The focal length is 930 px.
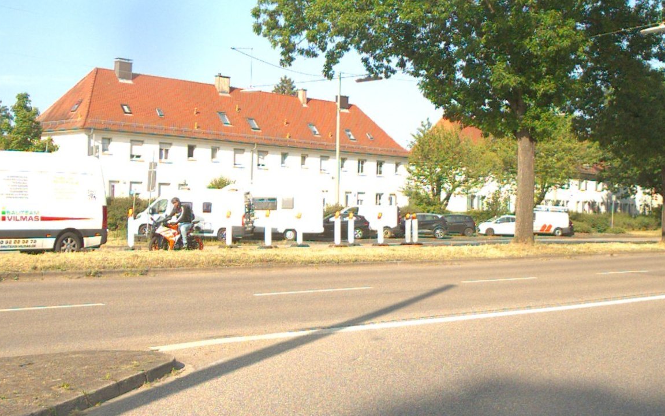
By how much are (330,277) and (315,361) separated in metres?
10.9

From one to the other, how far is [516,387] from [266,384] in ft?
7.67

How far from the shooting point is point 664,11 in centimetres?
3104

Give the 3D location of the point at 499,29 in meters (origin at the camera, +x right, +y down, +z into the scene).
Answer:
(4.94, -5.04, 27.78)

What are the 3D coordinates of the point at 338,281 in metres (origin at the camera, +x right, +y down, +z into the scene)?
(0.12, 1.46, 19.42)

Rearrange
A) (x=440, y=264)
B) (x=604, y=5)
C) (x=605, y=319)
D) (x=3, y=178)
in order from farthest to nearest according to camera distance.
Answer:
1. (x=604, y=5)
2. (x=440, y=264)
3. (x=3, y=178)
4. (x=605, y=319)

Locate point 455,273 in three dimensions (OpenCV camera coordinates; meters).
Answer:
(3.02, 1.53, 22.99)

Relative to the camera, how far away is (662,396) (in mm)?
8629

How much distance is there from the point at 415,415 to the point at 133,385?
7.59 feet

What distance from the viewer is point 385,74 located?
33.6 meters

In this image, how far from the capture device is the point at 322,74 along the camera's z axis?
33.6 meters

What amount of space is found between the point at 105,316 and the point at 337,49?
22.0 meters

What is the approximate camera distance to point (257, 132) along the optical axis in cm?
7690

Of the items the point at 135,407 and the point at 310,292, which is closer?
the point at 135,407

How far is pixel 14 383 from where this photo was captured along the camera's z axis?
7.39 meters

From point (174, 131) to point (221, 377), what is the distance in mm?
62710

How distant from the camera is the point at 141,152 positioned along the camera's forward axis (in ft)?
223

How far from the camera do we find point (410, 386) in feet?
27.9

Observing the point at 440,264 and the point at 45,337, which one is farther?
the point at 440,264

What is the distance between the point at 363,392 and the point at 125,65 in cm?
6594

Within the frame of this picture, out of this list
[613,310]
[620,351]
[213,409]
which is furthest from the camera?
[613,310]

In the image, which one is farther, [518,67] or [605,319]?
[518,67]

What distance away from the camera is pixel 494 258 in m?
27.4
